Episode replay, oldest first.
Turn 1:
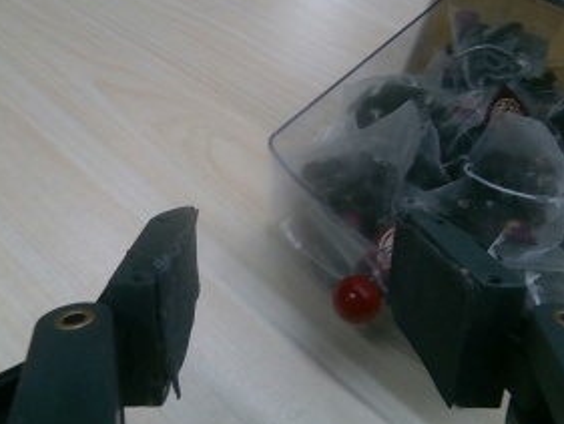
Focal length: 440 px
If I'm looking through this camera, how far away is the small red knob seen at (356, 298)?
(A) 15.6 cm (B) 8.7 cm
(A)
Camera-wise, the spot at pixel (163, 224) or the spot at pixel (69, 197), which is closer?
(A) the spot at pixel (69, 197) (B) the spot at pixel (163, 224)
(B)
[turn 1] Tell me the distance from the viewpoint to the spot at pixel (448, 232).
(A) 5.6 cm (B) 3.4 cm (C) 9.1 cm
(C)
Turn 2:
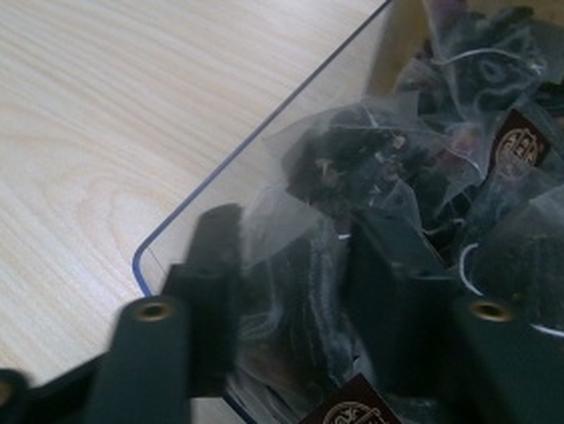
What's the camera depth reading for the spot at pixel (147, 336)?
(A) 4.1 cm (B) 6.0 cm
(B)
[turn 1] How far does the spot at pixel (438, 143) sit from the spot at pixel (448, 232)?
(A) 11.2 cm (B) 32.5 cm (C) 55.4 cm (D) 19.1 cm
(A)
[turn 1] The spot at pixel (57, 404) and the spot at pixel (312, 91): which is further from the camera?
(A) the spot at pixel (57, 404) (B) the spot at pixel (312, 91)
(B)
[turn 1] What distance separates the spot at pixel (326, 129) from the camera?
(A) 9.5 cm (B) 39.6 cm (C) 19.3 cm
(C)
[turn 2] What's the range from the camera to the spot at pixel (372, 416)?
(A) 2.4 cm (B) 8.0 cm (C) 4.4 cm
(B)
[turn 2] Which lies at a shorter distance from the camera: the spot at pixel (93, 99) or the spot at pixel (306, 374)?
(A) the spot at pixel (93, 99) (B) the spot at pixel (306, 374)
(B)
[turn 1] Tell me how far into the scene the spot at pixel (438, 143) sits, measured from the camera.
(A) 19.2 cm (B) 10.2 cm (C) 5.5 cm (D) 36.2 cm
(A)
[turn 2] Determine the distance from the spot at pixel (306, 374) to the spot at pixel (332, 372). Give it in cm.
0.9 cm.
